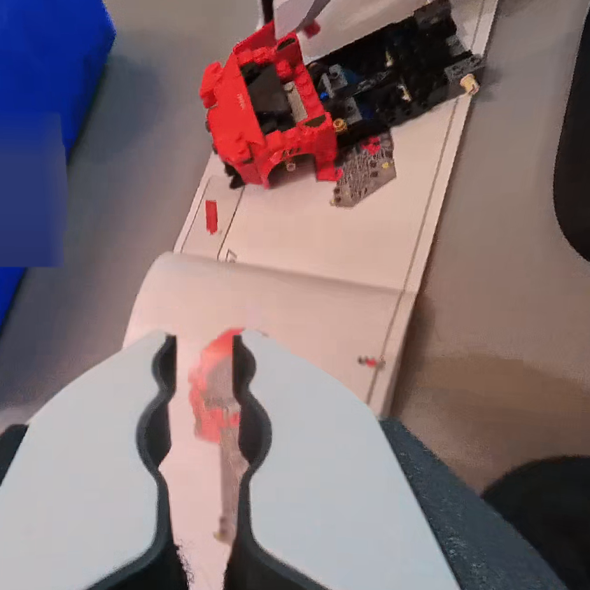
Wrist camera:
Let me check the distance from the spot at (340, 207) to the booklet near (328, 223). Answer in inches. ~0.4 inches.
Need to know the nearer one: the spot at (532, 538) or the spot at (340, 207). The spot at (532, 538).
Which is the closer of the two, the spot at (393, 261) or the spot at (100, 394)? The spot at (100, 394).
